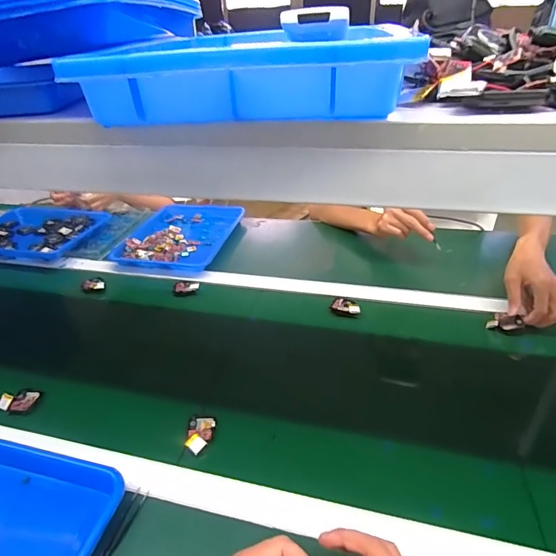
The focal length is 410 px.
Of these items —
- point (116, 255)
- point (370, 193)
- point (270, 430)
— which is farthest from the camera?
point (116, 255)

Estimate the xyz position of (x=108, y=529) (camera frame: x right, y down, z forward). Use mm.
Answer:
(-180, 265, 436)

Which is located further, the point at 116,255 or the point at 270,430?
the point at 116,255

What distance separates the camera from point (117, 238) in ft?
3.346

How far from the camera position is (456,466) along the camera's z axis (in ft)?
1.653

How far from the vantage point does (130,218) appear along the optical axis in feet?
3.698

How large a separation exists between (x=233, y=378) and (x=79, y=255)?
0.482 meters

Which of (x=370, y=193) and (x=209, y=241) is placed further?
(x=209, y=241)

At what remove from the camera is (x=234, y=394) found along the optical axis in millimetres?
797

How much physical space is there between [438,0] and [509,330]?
0.605 metres

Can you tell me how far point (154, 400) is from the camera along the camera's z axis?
77.9cm

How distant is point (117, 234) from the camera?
104.0 cm

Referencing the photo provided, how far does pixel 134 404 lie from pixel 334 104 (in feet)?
2.279

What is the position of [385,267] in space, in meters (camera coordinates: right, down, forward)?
(0.252, -0.026, 0.979)

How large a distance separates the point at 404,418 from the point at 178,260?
74.3 cm

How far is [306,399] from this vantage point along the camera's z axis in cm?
82.9

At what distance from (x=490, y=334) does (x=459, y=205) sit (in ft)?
1.734

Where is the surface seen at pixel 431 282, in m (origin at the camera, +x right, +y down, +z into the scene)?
(0.354, 0.009, 0.967)

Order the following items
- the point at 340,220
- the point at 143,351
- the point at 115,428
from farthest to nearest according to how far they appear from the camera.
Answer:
the point at 143,351 → the point at 340,220 → the point at 115,428

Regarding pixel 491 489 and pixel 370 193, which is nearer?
pixel 370 193

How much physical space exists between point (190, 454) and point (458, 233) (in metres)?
0.813

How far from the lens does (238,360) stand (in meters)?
0.799

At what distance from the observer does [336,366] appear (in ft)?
2.785
